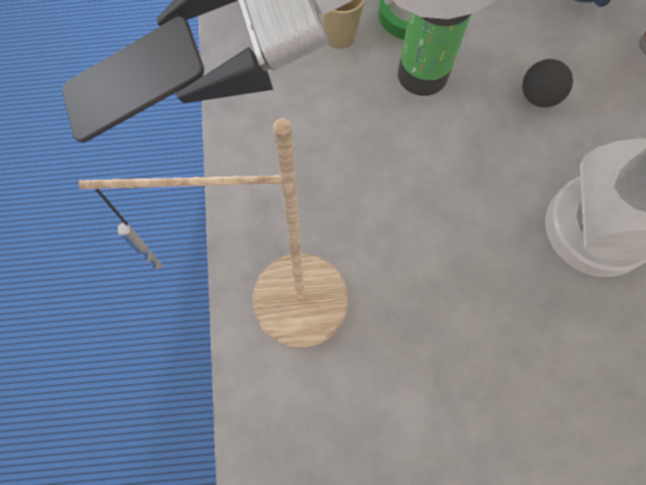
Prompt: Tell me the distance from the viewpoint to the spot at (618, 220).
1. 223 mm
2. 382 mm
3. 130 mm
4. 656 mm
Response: 4. 656 mm

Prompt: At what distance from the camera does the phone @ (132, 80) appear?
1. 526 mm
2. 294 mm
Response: 1. 526 mm

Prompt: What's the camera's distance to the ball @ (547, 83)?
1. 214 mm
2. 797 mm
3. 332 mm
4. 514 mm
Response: 2. 797 mm

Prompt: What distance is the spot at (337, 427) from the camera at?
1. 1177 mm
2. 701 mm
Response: 2. 701 mm

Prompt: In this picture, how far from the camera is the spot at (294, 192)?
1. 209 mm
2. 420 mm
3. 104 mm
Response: 2. 420 mm

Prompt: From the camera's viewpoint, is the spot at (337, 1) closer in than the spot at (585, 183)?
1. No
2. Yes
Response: 2. Yes

